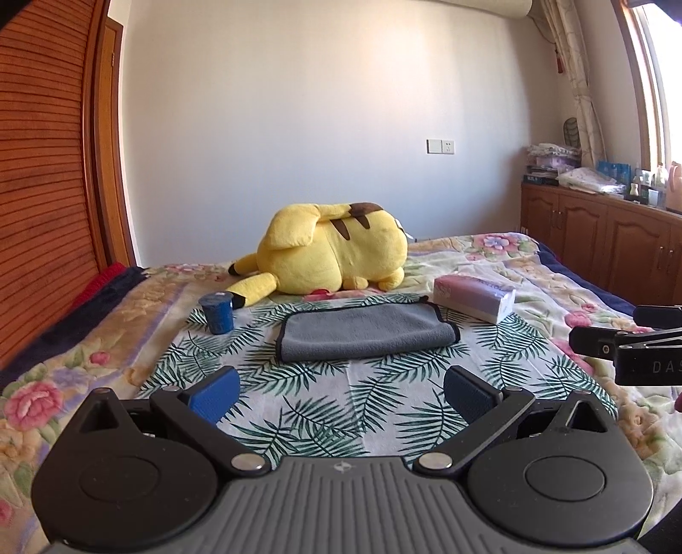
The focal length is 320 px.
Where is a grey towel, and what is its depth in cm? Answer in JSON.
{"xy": [363, 331], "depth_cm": 54.0}
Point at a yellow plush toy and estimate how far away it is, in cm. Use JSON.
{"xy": [313, 247], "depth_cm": 75.2}
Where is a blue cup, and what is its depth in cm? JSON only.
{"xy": [216, 304], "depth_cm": 54.7}
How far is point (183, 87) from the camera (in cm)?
137.4
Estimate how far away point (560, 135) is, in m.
1.612
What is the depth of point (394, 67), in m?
1.455
